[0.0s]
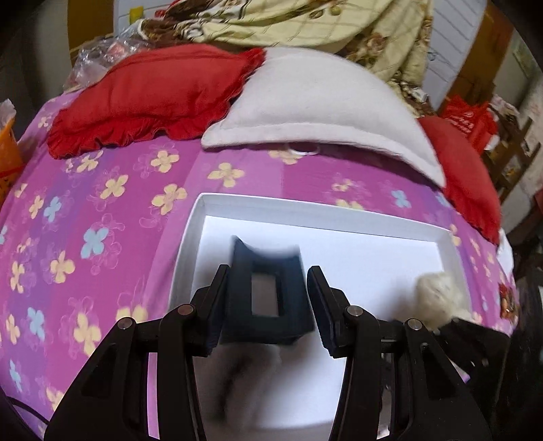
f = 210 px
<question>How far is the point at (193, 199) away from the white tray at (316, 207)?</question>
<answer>Around 124 mm.</answer>
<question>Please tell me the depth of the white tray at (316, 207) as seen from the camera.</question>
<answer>Around 195 mm.</answer>
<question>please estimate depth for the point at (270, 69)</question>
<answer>Around 255 mm.</answer>
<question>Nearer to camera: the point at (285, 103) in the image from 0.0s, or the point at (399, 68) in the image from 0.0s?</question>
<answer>The point at (285, 103) in the image from 0.0s.</answer>
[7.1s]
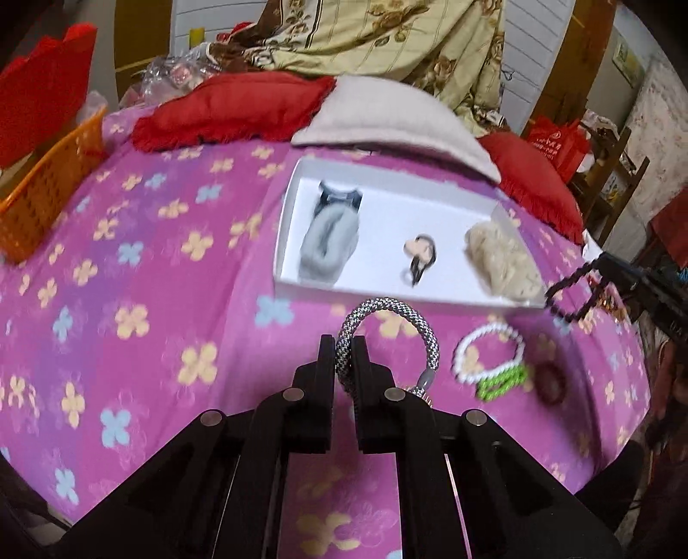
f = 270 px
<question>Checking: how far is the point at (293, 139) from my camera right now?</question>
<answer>Around 399 mm.</answer>
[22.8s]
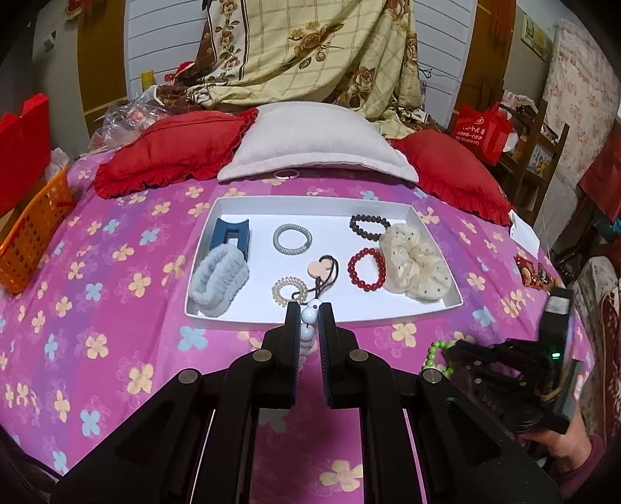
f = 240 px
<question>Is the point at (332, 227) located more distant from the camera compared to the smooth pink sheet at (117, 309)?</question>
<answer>Yep.</answer>
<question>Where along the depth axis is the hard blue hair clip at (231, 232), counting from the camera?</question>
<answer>Around 330 mm.</answer>
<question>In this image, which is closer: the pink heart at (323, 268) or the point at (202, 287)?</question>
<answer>The point at (202, 287).</answer>
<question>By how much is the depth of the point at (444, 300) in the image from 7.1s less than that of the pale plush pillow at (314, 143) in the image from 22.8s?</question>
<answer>203 mm.</answer>
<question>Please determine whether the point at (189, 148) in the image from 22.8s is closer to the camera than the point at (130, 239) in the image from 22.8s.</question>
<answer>Nope.</answer>
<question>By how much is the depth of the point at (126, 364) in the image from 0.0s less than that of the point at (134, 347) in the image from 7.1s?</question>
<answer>136 mm.</answer>
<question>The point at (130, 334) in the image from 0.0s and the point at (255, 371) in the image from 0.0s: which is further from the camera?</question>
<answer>The point at (255, 371) in the image from 0.0s.</answer>
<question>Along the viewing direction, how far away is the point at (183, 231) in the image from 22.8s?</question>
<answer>Around 344 mm.</answer>
